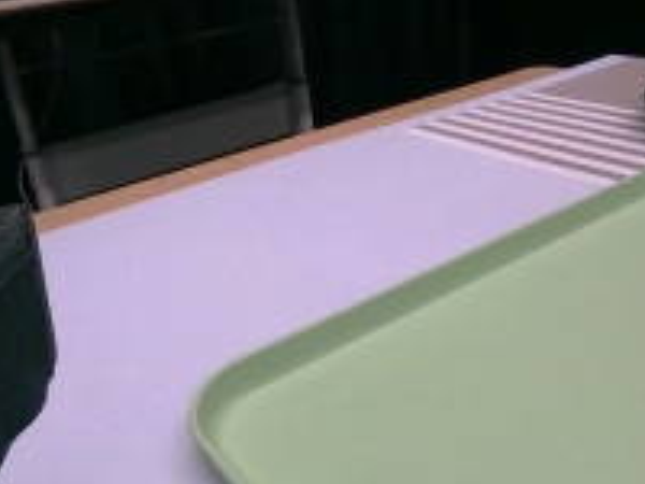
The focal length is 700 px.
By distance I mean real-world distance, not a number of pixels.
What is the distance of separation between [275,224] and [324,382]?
17.0 centimetres

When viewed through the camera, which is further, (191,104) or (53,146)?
(191,104)

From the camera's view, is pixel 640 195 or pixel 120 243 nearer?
pixel 640 195

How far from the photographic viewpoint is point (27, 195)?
178.0cm

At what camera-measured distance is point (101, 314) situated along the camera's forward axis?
34.7 centimetres

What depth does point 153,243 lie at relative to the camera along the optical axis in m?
0.421

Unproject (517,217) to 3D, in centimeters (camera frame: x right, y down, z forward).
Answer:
(11.2, -1.4, 39.8)

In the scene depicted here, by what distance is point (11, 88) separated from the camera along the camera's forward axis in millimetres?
1655

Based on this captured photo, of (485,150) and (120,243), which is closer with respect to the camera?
(120,243)

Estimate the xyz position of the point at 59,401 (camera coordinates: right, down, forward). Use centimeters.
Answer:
(-10.7, 6.5, 28.6)

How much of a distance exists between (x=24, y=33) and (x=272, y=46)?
89.8 centimetres

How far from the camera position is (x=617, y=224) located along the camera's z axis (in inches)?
14.33

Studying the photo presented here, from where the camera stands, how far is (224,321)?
0.329 metres

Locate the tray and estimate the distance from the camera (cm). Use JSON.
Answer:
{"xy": [556, 401], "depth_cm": 24.5}

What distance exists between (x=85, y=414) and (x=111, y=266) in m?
0.137

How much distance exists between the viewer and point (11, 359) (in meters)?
0.085

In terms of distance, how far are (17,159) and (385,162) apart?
149.0 cm

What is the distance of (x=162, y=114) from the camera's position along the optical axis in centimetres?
193.1
